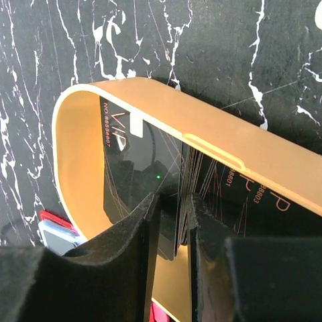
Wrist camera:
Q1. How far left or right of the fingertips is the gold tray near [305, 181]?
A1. 0.046 metres right, more or less.

